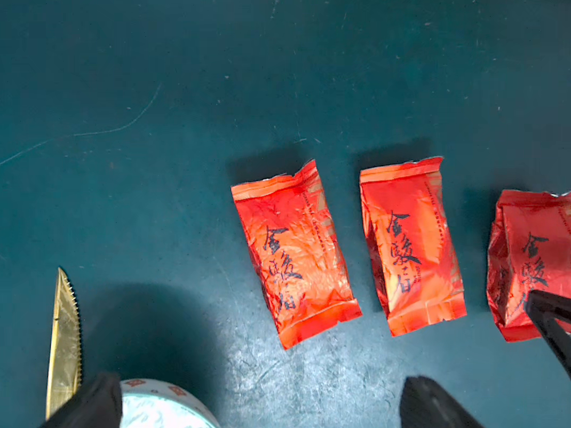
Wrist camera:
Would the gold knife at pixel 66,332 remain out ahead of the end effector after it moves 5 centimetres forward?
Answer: Yes
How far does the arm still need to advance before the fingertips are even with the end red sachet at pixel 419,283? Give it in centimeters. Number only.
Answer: 11.5
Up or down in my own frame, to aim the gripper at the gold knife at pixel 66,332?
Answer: down
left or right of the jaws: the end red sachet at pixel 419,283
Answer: right
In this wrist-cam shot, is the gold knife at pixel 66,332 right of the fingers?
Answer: No
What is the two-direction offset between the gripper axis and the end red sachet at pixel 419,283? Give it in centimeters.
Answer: right 9.9 and down 6.1
